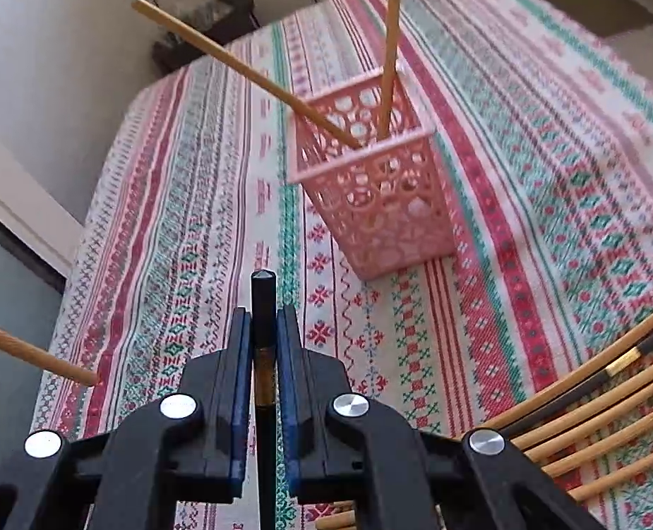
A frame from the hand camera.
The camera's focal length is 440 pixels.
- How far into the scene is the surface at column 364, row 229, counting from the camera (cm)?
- 24.5 cm
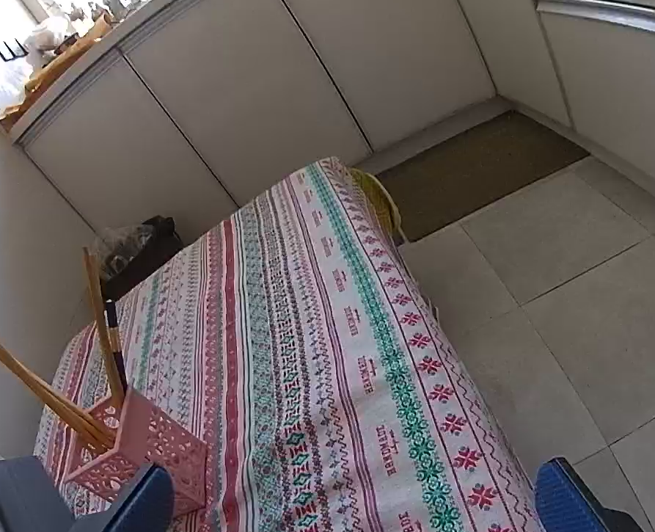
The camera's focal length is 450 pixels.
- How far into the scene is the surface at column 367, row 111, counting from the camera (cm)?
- 116.7 cm
